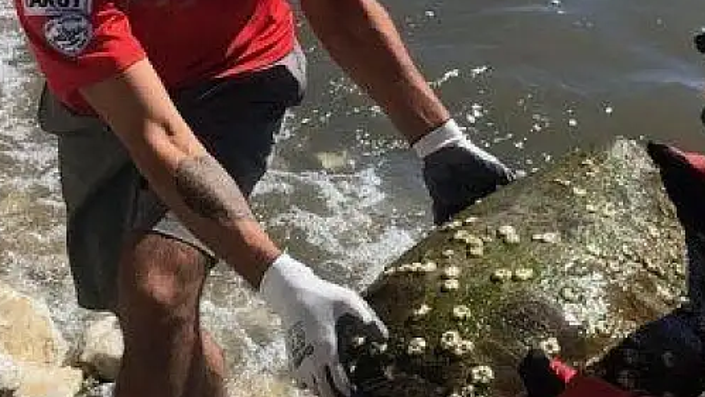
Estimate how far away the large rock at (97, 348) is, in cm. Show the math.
Edge pixels: (105, 316), (104, 381)
Real size ~ 21.1 cm
Apparent size = sqrt((105 - 104)**2 + (381 - 316)**2) = 65 px
Focal length ~ 1410 px
Distance from the camera = focal length * real size / apparent size = 1410 * 21.1 / 65 = 457.7 cm
